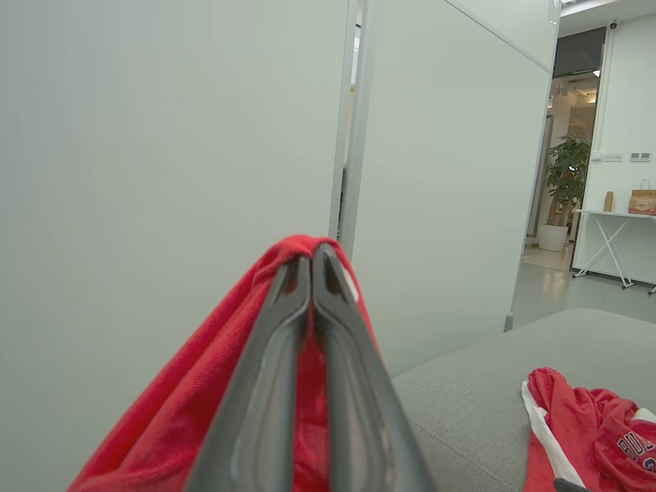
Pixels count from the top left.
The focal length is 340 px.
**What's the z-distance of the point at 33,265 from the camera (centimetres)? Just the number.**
47.7

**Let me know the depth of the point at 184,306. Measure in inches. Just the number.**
25.2

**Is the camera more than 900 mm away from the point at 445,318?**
Yes.

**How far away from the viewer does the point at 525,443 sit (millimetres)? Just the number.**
493

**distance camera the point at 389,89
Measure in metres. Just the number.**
0.870

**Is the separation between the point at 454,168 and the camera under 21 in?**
No.

